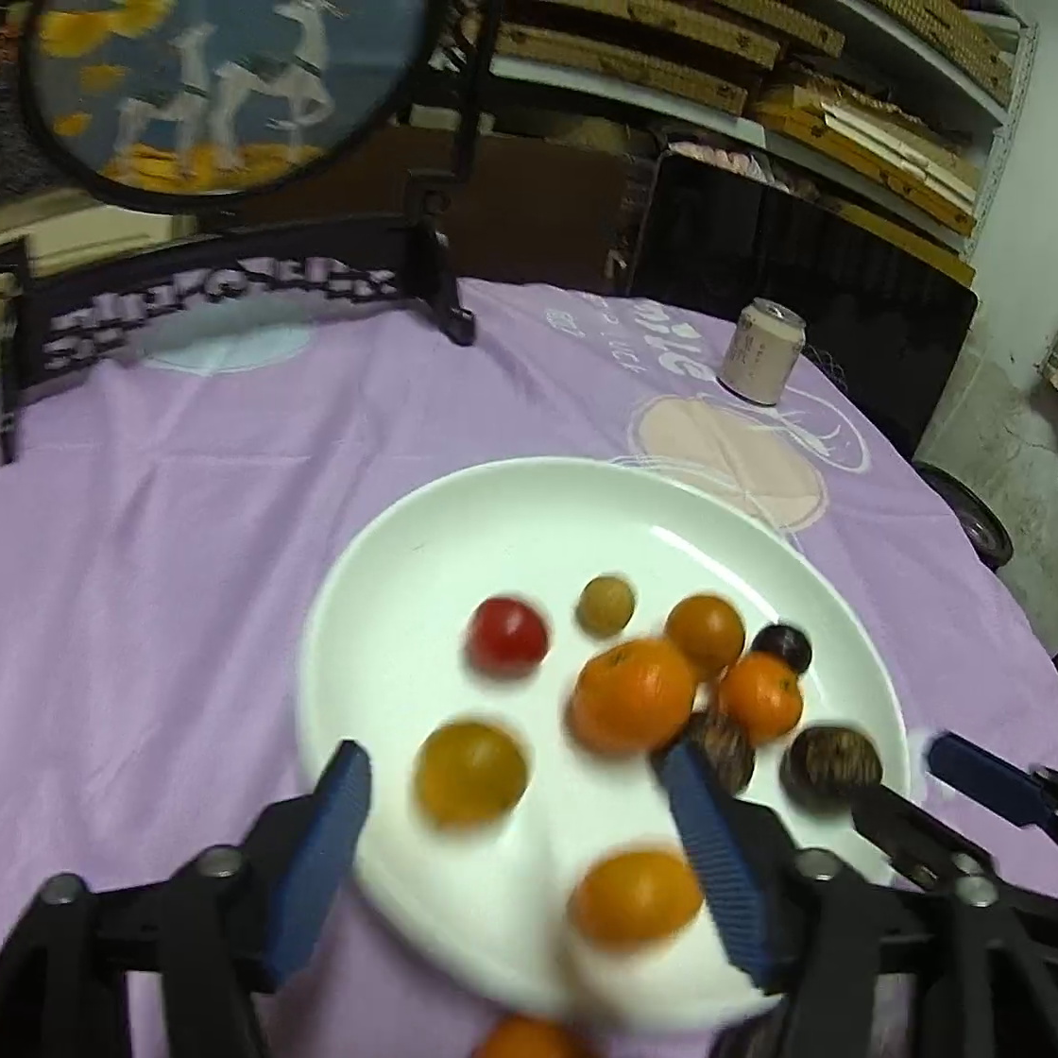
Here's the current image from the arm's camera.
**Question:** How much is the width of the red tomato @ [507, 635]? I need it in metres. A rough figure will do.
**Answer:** 0.03 metres or so.

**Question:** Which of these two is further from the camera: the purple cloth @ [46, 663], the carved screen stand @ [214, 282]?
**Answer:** It's the carved screen stand.

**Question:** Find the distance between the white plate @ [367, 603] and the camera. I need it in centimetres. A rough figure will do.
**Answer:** Approximately 22 centimetres.

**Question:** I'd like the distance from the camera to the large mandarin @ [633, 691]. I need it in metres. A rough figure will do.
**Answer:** It's 0.20 metres away.

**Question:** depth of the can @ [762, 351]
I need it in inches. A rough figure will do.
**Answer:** About 18 inches.

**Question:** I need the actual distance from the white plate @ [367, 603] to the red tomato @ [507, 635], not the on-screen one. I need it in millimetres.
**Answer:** It comes to 56 millimetres.

